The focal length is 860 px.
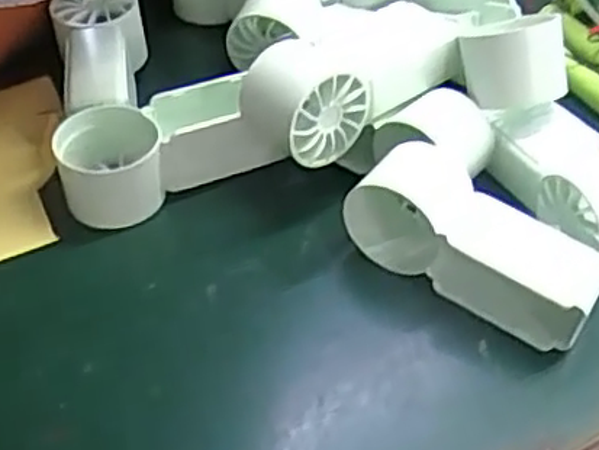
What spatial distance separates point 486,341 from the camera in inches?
11.76

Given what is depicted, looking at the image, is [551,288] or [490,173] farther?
[490,173]

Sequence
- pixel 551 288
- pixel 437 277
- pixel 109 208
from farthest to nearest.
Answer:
pixel 109 208, pixel 437 277, pixel 551 288

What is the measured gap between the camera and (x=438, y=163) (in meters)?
0.319

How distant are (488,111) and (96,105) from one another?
0.512ft

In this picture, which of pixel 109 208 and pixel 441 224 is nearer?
pixel 441 224

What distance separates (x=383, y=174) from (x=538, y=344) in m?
0.082

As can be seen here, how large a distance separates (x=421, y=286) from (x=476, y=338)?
2.9cm

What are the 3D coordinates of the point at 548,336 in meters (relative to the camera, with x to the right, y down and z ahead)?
(0.087, 0.039, 0.298)

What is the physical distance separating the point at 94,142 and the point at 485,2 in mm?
192

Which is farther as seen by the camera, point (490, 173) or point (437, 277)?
point (490, 173)

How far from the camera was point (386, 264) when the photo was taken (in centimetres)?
32.4

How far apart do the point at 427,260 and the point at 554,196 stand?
0.173 ft

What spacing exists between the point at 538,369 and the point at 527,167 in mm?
77

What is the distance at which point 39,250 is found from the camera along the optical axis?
33.5cm

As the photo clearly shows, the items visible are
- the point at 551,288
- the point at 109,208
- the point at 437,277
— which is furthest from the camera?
the point at 109,208

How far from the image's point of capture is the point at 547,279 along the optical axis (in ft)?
0.930

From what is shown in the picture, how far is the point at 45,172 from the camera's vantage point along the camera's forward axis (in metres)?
0.361

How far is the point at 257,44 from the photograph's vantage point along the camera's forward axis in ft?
1.296

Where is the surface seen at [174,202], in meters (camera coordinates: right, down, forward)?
(-0.051, -0.009, 0.358)

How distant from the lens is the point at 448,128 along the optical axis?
0.342m

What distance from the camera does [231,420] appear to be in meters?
0.402

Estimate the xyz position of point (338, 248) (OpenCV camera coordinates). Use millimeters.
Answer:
(16, 9, 340)
